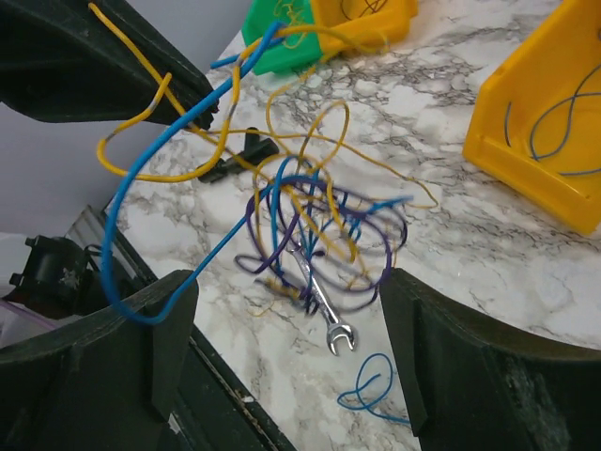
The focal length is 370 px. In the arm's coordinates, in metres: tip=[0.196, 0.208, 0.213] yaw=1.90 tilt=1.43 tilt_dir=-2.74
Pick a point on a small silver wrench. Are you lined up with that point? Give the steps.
Small silver wrench: pixel (339, 329)
Where the gripper would land if it went straight down: (420, 361)
Error right in the picture ≈ -0.069 m
Error up in the picture ≈ 0.036 m
Picture right, in the arm's axes = (cos(yaw), sin(yaw)) = (cos(1.90), sin(1.90)) = (-0.323, 0.946)
Picture up, in the arm's axes = (-sin(yaw), cos(yaw)) = (-0.946, -0.323)
Move = error right * picture right + error up * picture up = -0.069 * (-0.323, 0.946) + 0.036 * (-0.946, -0.323) = (-0.012, -0.077) m
Goal = tip + move = (0.196, 0.208) + (-0.012, -0.077) = (0.184, 0.131) m
Length of the move = sqrt((-0.012)^2 + (-0.077)^2) = 0.078 m
Lined up (within 0.02 m)? 0.078 >= 0.02, so no
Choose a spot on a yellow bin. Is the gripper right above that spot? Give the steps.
Yellow bin: pixel (539, 146)
Where the gripper would land if it went straight down: (420, 361)
Error right in the picture ≈ 0.136 m
Error up in the picture ≈ 0.163 m
Picture right, in the arm's axes = (cos(yaw), sin(yaw)) = (cos(1.90), sin(1.90)) = (-0.323, 0.946)
Picture up, in the arm's axes = (-sin(yaw), cos(yaw)) = (-0.946, -0.323)
Move = error right * picture right + error up * picture up = 0.136 * (-0.323, 0.946) + 0.163 * (-0.946, -0.323) = (-0.198, 0.076) m
Goal = tip + move = (0.196, 0.208) + (-0.198, 0.076) = (-0.002, 0.284) m
Length of the move = sqrt((-0.198)^2 + 0.076^2) = 0.212 m
Lined up (within 0.02 m)? 0.212 >= 0.02, so no
